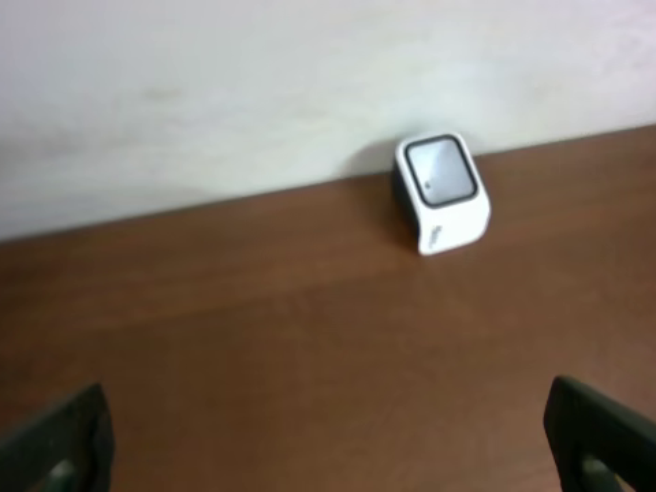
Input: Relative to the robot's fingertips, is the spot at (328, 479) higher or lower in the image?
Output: lower
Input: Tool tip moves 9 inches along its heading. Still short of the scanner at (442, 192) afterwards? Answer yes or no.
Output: yes
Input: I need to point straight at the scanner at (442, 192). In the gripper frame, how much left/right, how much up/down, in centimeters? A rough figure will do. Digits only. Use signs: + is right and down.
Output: [13, 10]
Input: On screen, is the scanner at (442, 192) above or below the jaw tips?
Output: above
